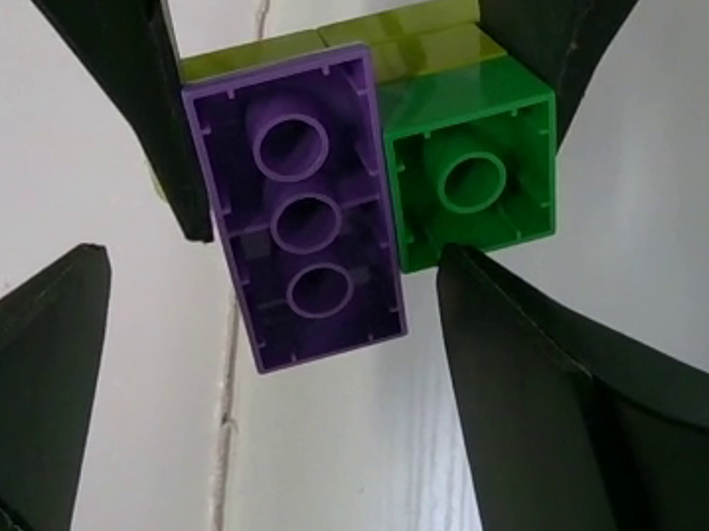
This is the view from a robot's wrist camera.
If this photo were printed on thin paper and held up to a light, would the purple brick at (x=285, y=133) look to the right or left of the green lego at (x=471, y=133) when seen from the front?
Left
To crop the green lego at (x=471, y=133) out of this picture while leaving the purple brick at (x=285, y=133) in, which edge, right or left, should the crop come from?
Right
